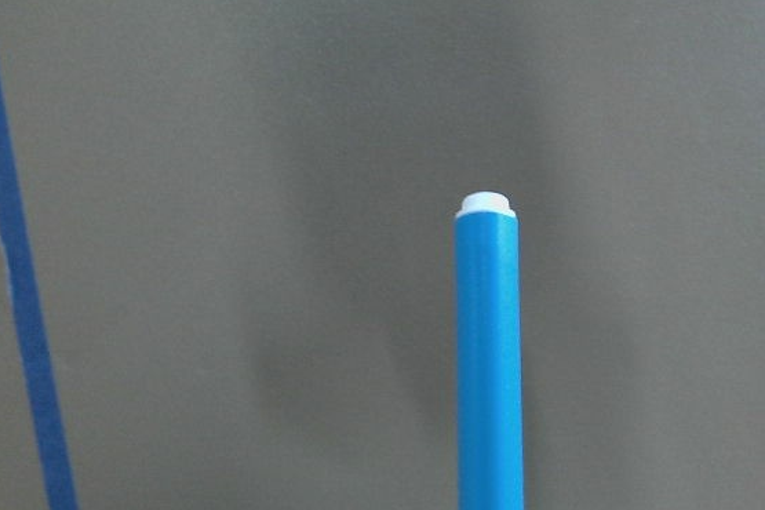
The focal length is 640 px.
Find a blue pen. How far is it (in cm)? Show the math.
Pixel: (485, 228)
Edges: (457, 406), (519, 405)
Apparent size = sqrt((519 - 457)^2 + (406 - 405)^2) = 62 px
True size ≈ 1.4 cm
Distance from the camera = focal length * true size / apparent size = 640 * 1.4 / 62 = 14.5 cm
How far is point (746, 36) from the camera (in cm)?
25.3
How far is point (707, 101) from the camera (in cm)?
25.2
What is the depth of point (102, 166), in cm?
23.4
